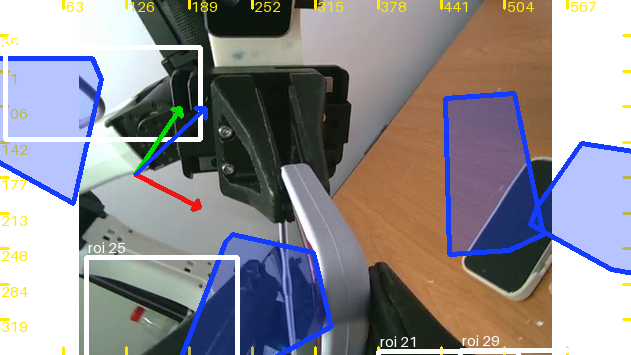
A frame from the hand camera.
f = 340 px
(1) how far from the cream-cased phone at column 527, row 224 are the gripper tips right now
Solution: approx. 32.5 centimeters
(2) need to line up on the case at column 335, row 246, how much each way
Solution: right: 0.4 centimeters, up: 1.6 centimeters
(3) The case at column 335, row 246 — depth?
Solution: approx. 8.2 centimeters
